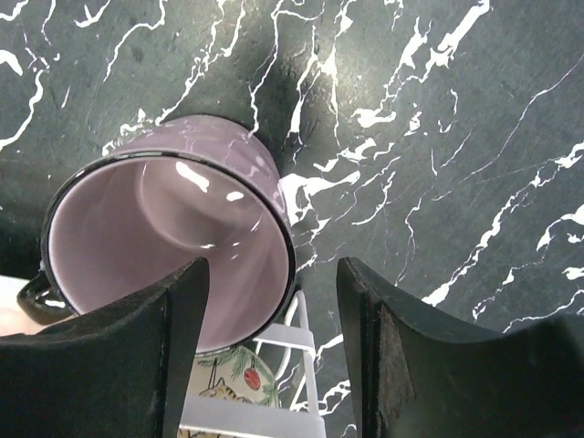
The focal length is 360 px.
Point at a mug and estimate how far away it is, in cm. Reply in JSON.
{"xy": [189, 191], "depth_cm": 20.6}
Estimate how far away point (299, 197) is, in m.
0.21
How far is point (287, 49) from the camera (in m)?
0.18
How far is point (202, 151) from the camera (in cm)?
11.8
